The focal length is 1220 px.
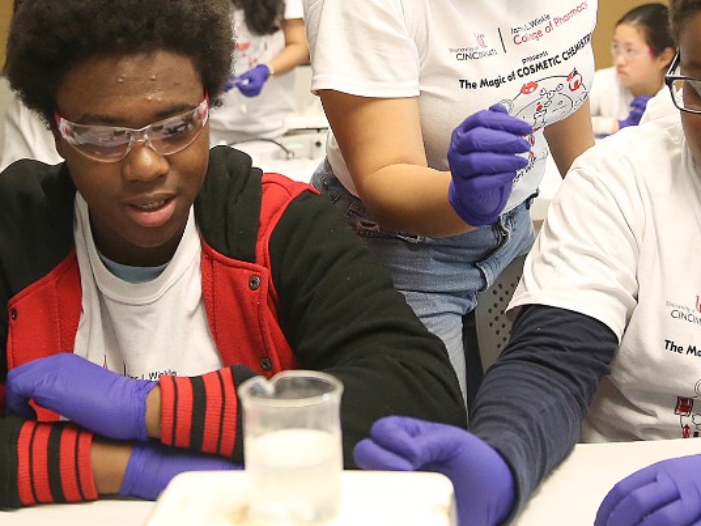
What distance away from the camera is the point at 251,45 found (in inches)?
150

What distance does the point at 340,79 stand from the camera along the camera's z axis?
1489 millimetres

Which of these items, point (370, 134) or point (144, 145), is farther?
point (370, 134)

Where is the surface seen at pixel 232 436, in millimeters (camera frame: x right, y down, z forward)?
(-114, 166, 1164)

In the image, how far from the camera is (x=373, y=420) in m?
1.19

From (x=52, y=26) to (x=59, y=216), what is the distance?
230mm

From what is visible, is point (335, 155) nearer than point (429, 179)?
No

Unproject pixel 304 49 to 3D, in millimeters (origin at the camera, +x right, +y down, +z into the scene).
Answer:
(-147, -677, 3835)

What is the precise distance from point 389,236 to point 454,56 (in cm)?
25

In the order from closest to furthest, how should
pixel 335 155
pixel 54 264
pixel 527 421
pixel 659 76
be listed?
pixel 527 421, pixel 54 264, pixel 335 155, pixel 659 76

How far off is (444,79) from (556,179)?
4.99 feet

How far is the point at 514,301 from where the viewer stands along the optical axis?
1.39m

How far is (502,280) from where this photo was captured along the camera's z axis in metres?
1.71

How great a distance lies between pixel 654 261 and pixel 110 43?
0.66m

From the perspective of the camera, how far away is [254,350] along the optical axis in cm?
139

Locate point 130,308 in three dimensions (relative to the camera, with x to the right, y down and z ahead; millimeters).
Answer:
(-250, 51, 1369)

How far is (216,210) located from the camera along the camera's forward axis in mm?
1390

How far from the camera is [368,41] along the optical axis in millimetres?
1498

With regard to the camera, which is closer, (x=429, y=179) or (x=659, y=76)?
(x=429, y=179)

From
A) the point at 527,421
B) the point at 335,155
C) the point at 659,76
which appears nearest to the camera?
the point at 527,421

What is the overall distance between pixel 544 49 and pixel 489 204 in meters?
0.41

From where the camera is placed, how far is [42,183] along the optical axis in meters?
1.43

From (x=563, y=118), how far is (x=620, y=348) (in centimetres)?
47
